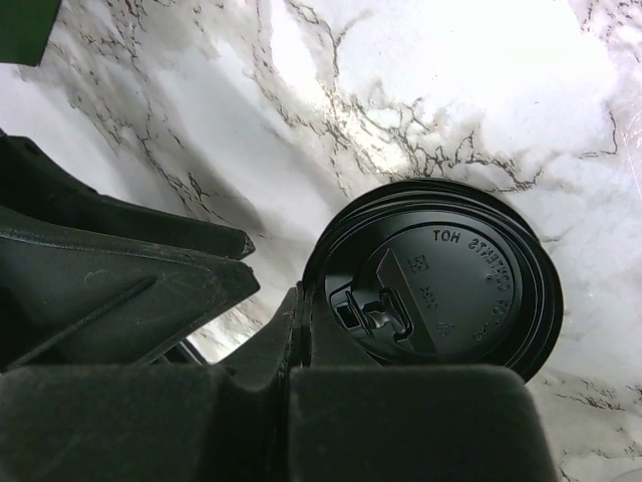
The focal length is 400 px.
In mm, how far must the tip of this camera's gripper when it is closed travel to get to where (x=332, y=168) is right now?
64

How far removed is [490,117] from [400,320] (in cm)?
8.4

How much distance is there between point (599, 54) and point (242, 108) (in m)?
0.145

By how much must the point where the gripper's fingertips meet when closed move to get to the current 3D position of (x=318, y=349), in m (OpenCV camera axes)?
(0.005, 0.004, -0.063)

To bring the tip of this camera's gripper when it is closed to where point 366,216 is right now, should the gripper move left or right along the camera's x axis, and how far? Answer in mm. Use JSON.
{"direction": "right", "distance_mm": 21}

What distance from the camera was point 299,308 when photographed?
0.119 metres

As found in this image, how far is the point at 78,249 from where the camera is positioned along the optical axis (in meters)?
0.128

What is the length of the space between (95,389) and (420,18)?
158 mm

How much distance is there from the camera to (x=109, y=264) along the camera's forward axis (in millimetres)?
132

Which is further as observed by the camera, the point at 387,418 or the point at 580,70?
the point at 580,70

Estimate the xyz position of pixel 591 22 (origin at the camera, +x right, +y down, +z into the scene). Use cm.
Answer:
(8.6, -7.1, 12.5)

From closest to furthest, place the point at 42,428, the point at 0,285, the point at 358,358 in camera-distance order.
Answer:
the point at 42,428, the point at 358,358, the point at 0,285

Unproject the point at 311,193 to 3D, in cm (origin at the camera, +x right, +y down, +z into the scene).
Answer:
(-0.6, -2.4, 19.1)

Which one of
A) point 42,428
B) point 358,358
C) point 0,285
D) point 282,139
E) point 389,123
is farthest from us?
point 282,139

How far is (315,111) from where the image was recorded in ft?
0.578

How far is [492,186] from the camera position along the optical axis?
0.155 meters

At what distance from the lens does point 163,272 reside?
0.453 feet

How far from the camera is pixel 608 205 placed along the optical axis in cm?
14.0

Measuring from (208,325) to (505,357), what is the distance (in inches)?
7.15

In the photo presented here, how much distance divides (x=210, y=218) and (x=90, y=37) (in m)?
0.121

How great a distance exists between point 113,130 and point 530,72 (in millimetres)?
222

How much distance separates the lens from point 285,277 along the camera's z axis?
0.217 m

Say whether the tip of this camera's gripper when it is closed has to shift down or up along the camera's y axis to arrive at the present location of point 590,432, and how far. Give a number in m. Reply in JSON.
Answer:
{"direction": "down", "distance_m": 0.064}

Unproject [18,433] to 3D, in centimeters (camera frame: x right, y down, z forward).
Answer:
(-2.4, 1.5, 3.1)

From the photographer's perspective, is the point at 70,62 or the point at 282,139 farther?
the point at 70,62

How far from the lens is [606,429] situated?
0.551 ft
